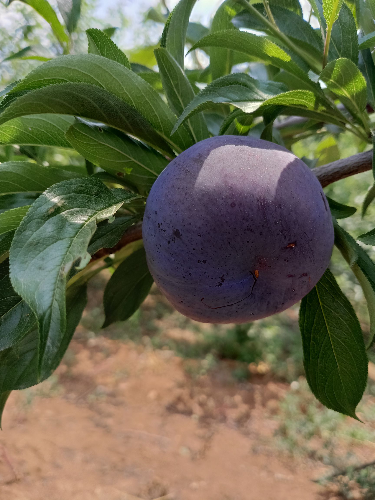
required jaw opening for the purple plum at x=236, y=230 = 6.4 centimeters
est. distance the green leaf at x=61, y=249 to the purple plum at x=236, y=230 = 5.6 centimeters
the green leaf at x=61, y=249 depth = 14.1 centimeters
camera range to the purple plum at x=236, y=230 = 15.4 centimeters
